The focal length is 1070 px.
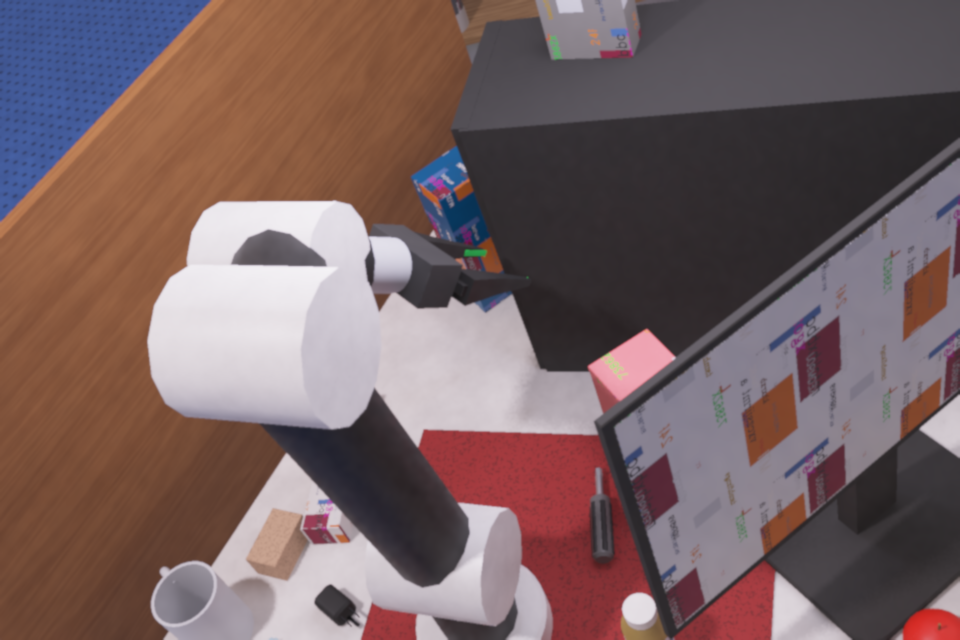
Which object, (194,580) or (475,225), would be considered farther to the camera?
(475,225)

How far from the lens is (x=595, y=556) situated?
1.117m

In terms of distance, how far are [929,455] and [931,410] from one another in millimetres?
141

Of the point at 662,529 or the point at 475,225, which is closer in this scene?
the point at 662,529

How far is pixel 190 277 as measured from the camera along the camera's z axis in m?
0.704

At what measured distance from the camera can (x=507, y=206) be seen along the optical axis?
1.111 m

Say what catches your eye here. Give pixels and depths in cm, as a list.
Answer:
- plug (336,606): 115.7 cm
- screwdriver (601,523): 113.4 cm

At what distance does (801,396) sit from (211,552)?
2.908 feet

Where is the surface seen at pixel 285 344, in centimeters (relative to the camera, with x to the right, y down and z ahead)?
(-11.8, 1.5, 65.1)

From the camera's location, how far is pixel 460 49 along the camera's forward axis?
5.618ft

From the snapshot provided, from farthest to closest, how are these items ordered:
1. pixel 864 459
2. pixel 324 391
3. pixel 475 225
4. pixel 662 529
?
pixel 475 225
pixel 864 459
pixel 662 529
pixel 324 391

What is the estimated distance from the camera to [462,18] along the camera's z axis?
2.055 m

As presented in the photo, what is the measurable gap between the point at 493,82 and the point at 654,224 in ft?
0.714

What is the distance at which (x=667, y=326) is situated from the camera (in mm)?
1208

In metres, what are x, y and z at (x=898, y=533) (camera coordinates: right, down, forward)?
(0.412, 0.210, 1.053)

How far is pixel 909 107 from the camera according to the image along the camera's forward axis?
3.004 ft

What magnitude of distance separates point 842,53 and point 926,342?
0.272 meters

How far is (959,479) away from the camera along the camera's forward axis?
107.2 cm
